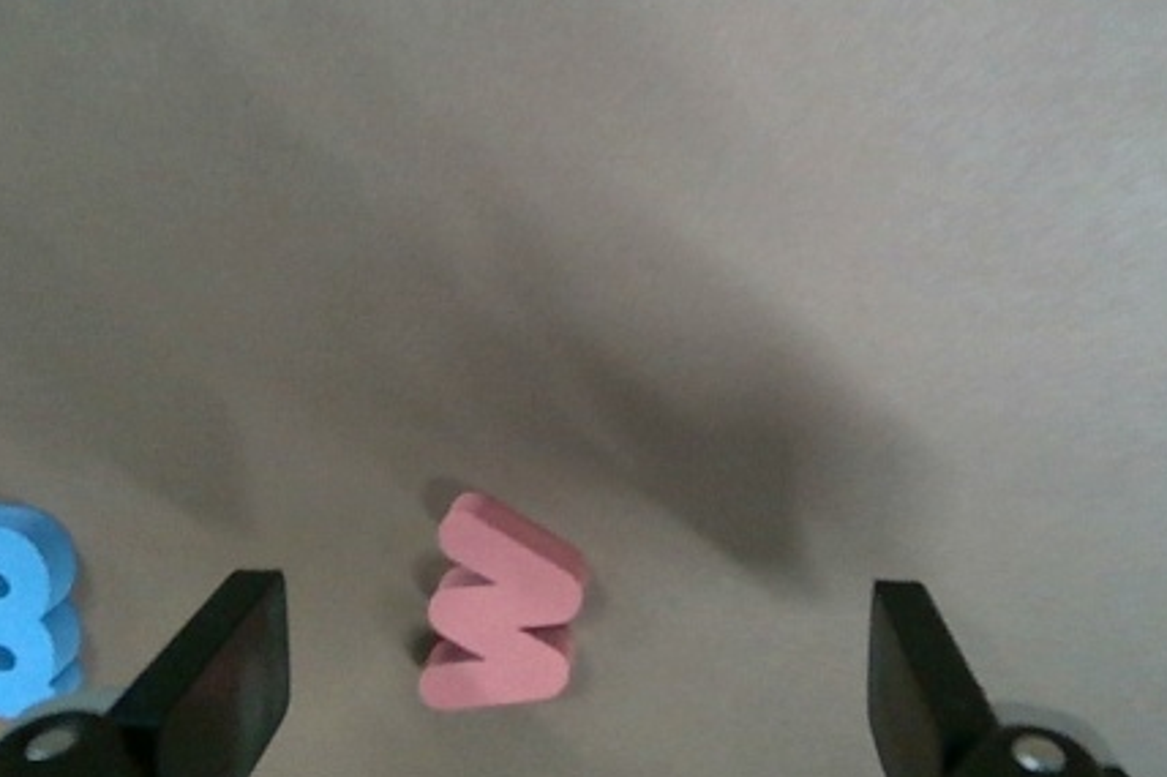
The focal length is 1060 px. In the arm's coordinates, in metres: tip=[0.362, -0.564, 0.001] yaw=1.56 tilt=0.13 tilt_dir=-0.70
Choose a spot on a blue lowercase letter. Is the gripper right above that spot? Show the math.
Blue lowercase letter: pixel (1, 612)
Spot straight below the gripper: (588, 606)
Error right in the image ~ -0.099 m
Error up in the image ~ 0.000 m
Image right, in the arm's axes = (cos(yaw), sin(yaw)) = (cos(1.56), sin(1.56)) = (0.011, 1.000)
Image up, in the arm's axes = (-sin(yaw), cos(yaw)) = (-1.000, 0.011)
Move = error right * image right + error up * image up = -0.099 * (0.011, 1.000) + 0.000 * (-1.000, 0.011) = (-0.001, -0.099) m
Goal = tip + move = (0.362, -0.564) + (-0.001, -0.099) = (0.361, -0.663) m
Distance to move = sqrt((-0.001)**2 + (-0.099)**2) = 0.099 m
Lined up (within 0.02 m)? 0.099 >= 0.02, so no
